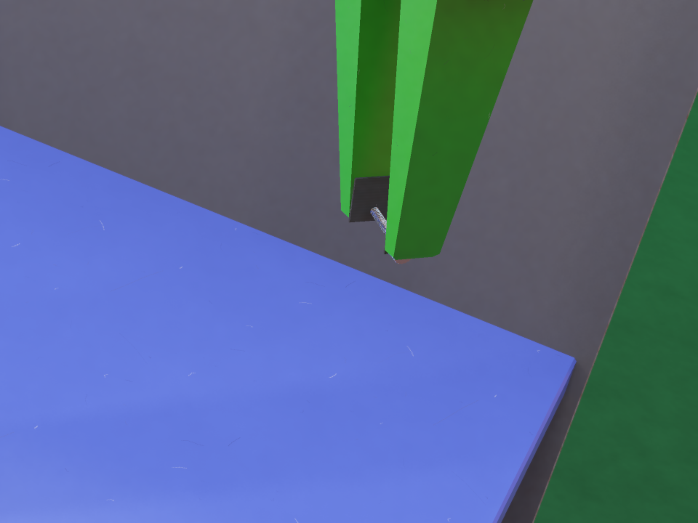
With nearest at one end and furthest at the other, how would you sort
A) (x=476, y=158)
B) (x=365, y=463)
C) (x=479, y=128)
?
(x=479, y=128)
(x=365, y=463)
(x=476, y=158)

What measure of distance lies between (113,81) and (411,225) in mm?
767

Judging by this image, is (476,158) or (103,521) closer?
(103,521)

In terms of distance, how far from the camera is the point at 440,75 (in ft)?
2.190

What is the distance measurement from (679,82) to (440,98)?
671mm

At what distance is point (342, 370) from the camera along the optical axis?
1.333 metres

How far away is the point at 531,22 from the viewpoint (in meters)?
1.333

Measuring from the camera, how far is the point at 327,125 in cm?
140.3

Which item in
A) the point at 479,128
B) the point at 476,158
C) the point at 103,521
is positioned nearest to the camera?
the point at 479,128

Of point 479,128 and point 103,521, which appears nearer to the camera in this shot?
point 479,128

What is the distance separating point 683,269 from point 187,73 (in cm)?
221.2

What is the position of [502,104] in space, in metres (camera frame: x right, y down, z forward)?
(0.093, -0.095, 1.361)

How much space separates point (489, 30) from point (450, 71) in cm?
1.7

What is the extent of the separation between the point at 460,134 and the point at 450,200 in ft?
0.081

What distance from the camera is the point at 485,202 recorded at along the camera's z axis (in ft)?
4.565

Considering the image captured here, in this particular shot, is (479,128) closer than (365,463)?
Yes

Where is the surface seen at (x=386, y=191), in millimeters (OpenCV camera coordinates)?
(12, -23, 729)

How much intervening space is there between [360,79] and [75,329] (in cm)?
61.9

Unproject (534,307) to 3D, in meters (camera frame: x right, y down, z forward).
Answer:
(0.117, 0.029, 1.411)

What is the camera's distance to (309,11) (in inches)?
54.13

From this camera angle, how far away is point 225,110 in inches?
55.96

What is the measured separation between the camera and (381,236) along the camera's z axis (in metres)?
1.424

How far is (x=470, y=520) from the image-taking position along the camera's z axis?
1.237m
